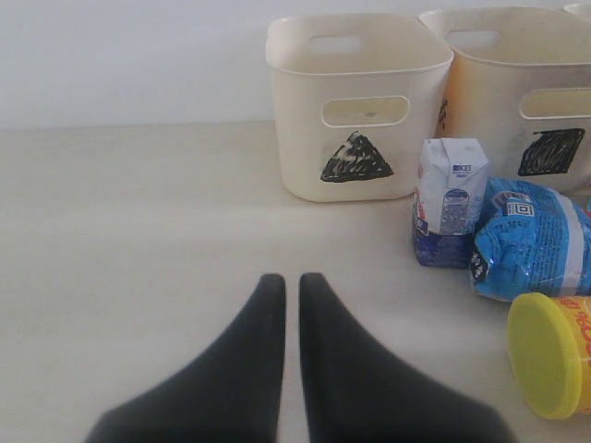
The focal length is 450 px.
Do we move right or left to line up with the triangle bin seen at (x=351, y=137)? right
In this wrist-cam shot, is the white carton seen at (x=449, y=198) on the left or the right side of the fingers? right
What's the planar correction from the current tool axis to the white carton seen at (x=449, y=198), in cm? 11.5 cm right, then 4.7 cm down
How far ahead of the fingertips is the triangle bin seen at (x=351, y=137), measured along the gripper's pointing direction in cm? 32.7 cm
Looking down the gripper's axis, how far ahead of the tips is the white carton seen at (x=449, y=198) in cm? 22.1 cm
